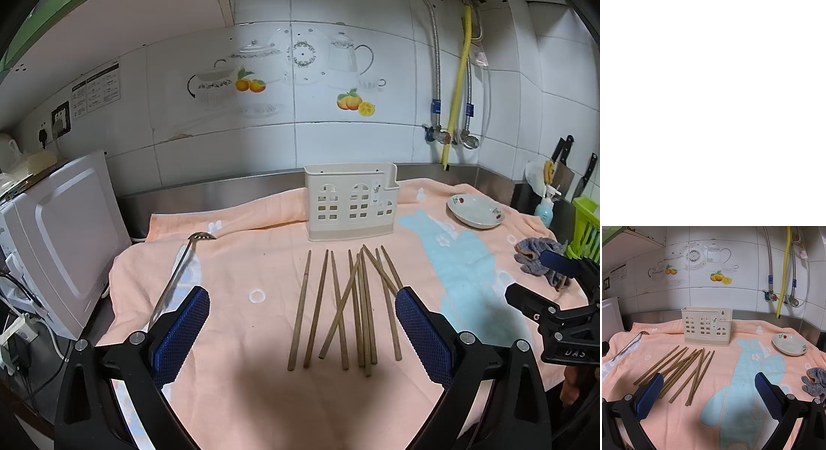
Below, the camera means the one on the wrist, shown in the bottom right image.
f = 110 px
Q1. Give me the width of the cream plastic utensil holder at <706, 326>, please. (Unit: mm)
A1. Around 192 millimetres, I'd say.

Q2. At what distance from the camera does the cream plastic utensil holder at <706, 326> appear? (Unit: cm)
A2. Close to 42.3 centimetres.

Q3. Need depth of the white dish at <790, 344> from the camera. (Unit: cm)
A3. The white dish at <790, 344> sits about 42.4 centimetres away.

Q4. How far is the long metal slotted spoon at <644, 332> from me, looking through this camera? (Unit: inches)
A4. Estimated at 19.8 inches.

